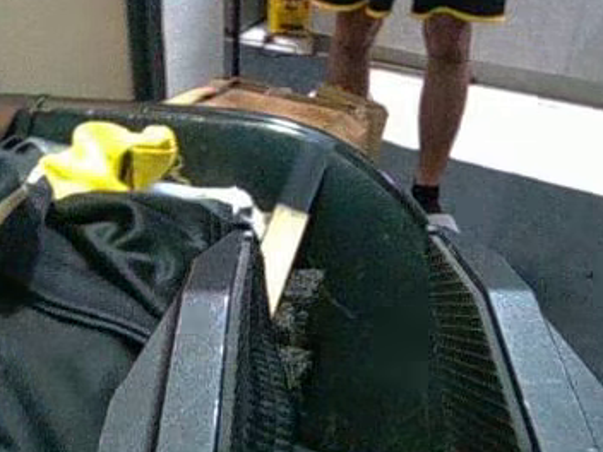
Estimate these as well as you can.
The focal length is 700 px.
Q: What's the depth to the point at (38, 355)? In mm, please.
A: 184 millimetres
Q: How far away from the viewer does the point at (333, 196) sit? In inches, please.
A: 14.5 inches
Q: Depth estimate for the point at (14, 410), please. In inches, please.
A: 6.4 inches
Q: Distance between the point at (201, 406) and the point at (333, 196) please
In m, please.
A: 0.298 metres
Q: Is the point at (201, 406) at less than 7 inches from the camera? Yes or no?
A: yes
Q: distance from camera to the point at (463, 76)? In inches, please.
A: 53.4 inches
